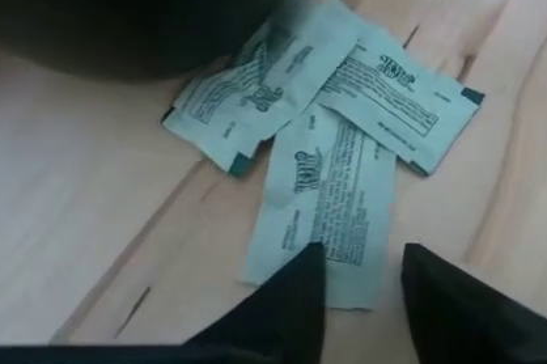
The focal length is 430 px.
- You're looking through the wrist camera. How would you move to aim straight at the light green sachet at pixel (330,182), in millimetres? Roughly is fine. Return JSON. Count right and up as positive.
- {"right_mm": -10, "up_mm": 22}
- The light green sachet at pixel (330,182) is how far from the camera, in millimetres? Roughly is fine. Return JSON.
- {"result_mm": 104}
